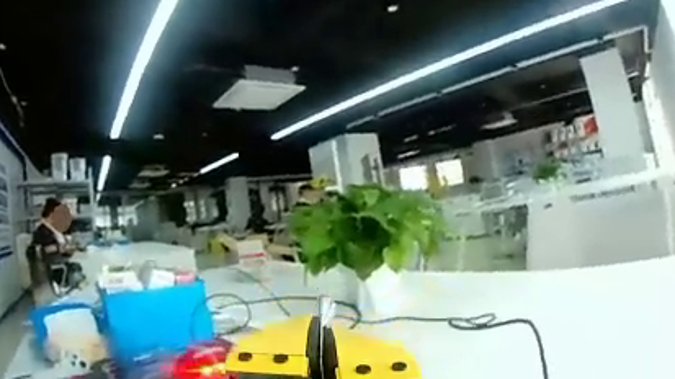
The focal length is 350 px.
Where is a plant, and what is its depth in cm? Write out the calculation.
Location: (370, 226)
Endpoints: (357, 186), (379, 266)
Span in pixels = sqrt((379 - 357)**2 + (266 - 186)**2) = 83 px
Real span ~ 18.4 cm
Distance = focal length * real span / span in pixels = 350 * 18.4 / 83 = 77.6 cm
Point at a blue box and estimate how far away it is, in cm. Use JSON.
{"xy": [162, 319], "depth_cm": 54.9}
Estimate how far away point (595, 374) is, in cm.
27.0
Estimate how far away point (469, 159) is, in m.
5.209
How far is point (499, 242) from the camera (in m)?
3.768
